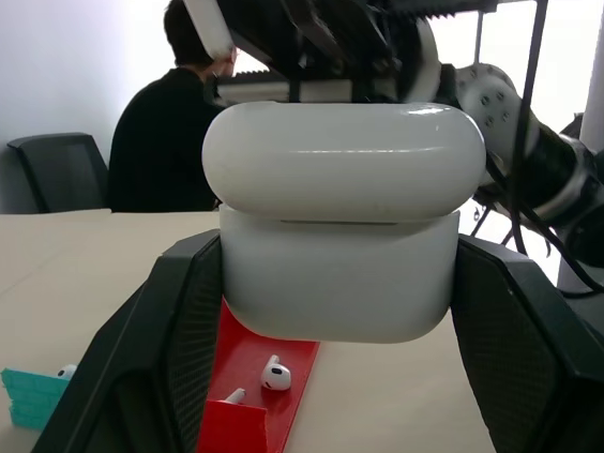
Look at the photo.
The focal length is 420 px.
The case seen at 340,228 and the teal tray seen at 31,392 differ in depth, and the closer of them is the case.
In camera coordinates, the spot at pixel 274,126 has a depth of 80 millimeters.
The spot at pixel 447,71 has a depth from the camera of 205 millimeters.
